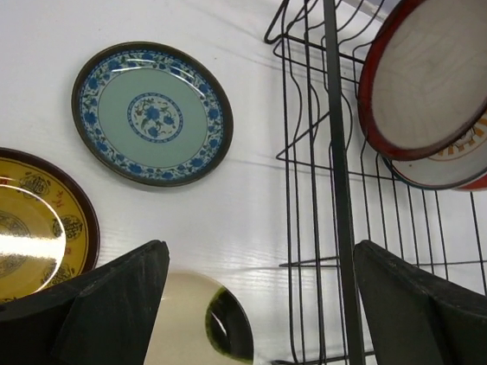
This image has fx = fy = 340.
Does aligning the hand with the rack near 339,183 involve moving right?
Yes
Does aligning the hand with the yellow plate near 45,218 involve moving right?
No
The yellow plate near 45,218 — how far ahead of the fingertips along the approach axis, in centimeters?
8.8
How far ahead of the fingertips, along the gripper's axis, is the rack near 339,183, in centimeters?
8.6
